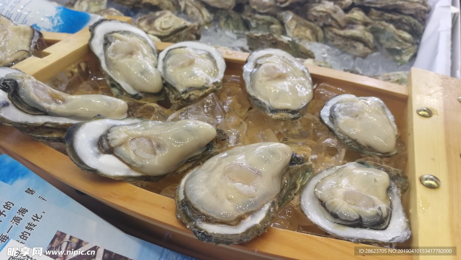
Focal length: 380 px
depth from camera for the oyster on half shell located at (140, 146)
0.301 meters
